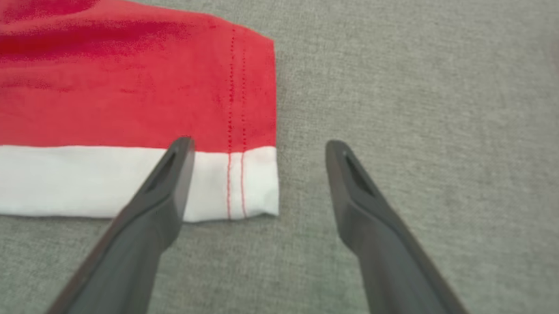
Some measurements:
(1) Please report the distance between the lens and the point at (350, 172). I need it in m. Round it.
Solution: 0.09 meters
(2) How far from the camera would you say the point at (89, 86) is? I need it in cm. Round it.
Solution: 13 centimeters
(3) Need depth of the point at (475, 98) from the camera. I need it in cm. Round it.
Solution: 15 centimeters
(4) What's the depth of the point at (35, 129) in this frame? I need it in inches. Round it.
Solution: 5 inches
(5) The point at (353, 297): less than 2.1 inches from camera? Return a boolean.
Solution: false
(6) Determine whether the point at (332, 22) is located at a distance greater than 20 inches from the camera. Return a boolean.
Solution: false
